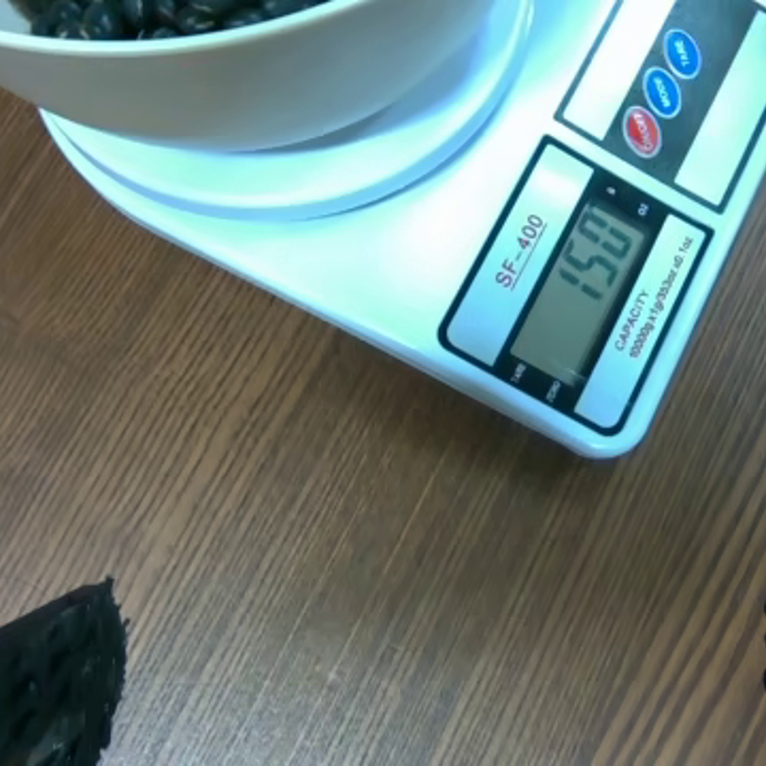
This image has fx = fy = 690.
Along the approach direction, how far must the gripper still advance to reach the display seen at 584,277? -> 11.1 cm.
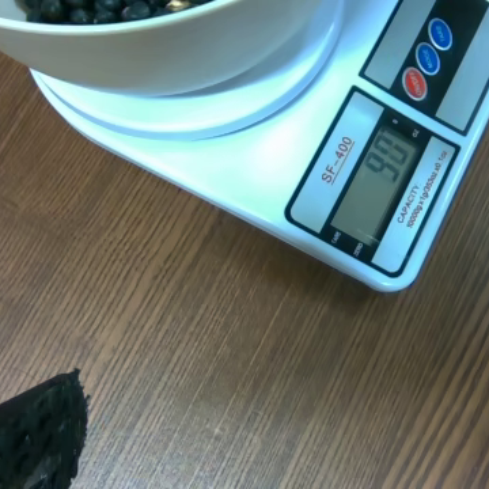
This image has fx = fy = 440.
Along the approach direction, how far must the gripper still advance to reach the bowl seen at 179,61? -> 6.5 cm.
